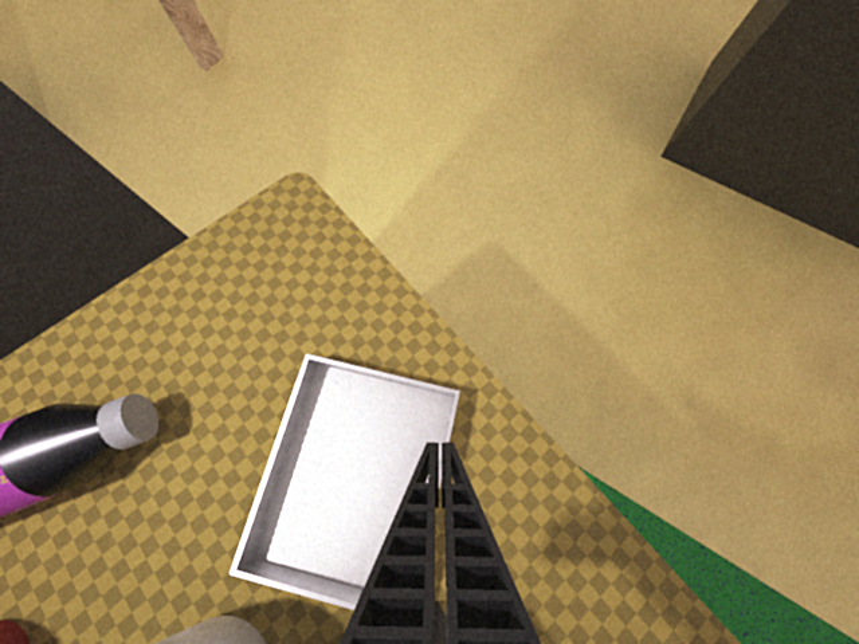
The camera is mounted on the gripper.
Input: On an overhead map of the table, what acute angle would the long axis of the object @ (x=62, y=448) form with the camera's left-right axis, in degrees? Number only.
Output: 22
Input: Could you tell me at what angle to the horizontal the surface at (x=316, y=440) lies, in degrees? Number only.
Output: 0
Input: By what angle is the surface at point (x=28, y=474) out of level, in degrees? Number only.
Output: 35
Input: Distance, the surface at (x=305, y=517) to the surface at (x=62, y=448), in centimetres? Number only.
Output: 14
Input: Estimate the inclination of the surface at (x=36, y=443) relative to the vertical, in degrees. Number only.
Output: 65
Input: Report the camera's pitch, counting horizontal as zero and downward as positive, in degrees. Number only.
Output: 73
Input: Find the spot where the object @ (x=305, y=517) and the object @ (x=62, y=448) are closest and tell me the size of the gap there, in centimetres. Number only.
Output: 8
